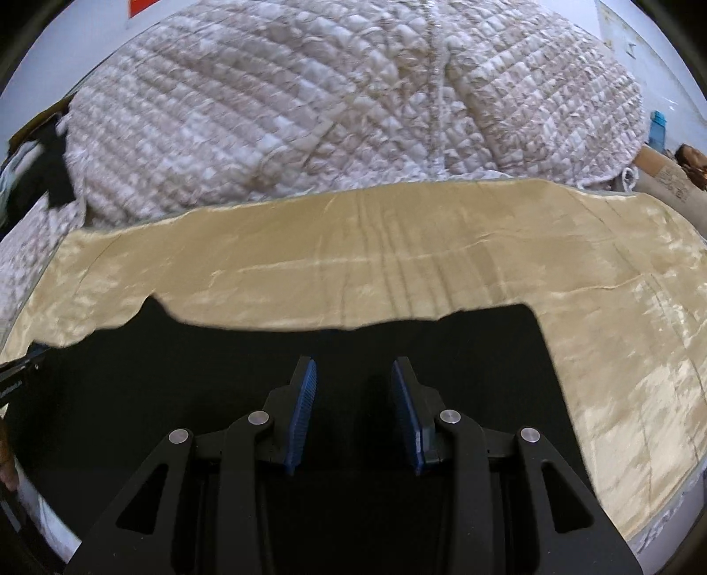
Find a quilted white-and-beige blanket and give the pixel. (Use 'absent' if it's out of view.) (353, 111)
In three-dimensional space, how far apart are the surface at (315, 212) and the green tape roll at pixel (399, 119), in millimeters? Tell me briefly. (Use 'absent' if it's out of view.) absent
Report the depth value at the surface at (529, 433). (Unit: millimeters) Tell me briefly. Depth: 62 millimeters.
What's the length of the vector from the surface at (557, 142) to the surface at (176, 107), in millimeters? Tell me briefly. approx 742 millimeters
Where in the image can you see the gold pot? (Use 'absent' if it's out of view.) absent
